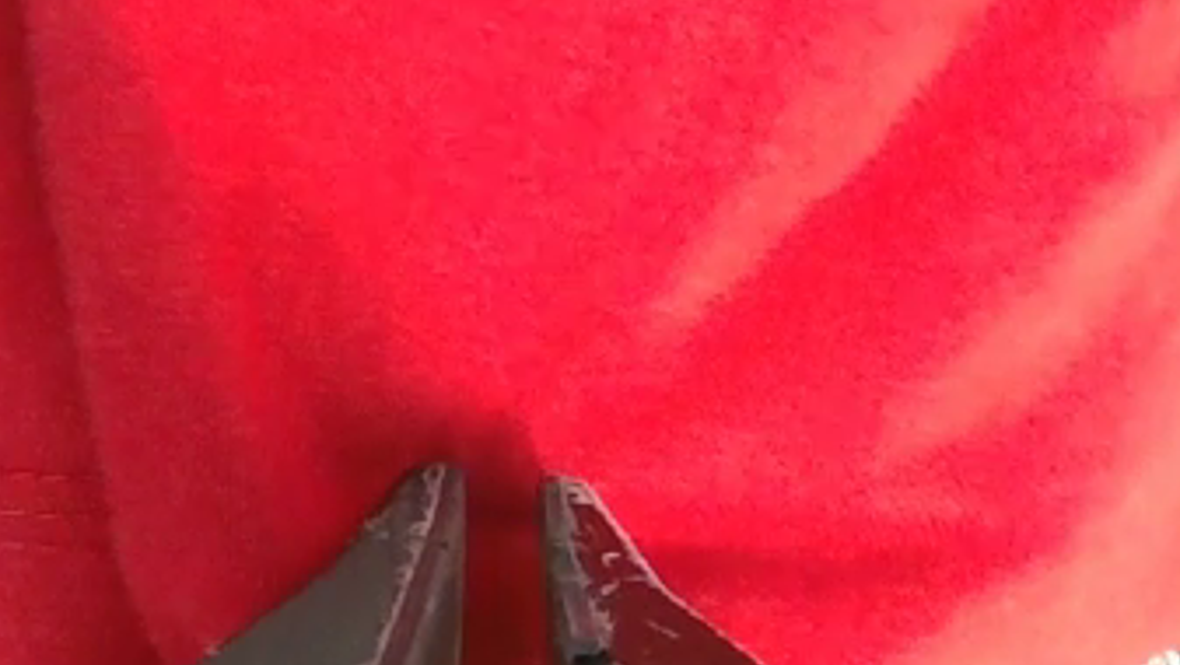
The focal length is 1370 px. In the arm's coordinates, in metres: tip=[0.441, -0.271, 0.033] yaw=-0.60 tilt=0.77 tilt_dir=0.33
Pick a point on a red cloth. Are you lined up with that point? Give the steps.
Red cloth: pixel (810, 22)
Spot straight below the gripper: (465, 499)
Error right in the picture ≈ 0.046 m
Error up in the picture ≈ 0.052 m
Picture right, in the arm's axes = (cos(yaw), sin(yaw)) = (cos(-0.60), sin(-0.60)) = (0.825, -0.565)
Picture up, in the arm's axes = (-sin(yaw), cos(yaw)) = (0.565, 0.825)
Move = error right × picture right + error up × picture up = 0.046 × (0.825, -0.565) + 0.052 × (0.565, 0.825) = (0.067, 0.017) m
Goal = tip + move = (0.441, -0.271) + (0.067, 0.017) = (0.508, -0.254) m
Length of the move = √(0.067² + 0.017²) = 0.069 m
Lined up (within 0.02 m)? 0.069 ≥ 0.02, so no
